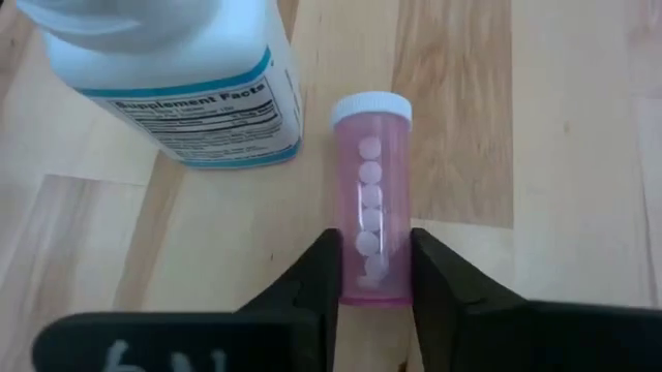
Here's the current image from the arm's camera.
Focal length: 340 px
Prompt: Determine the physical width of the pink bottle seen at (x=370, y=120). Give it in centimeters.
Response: 2.1 centimeters

